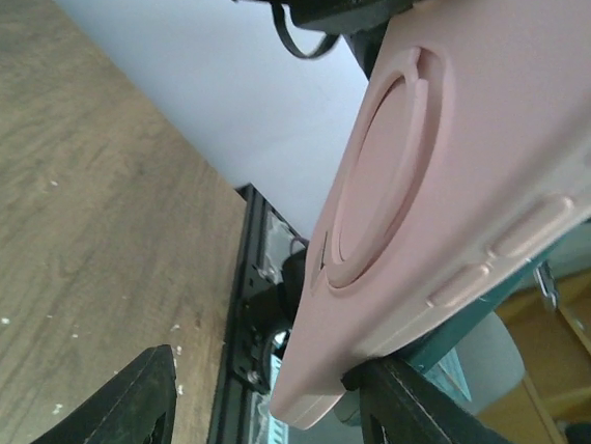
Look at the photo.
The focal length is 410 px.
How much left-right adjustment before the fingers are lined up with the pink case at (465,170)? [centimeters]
3.2 right
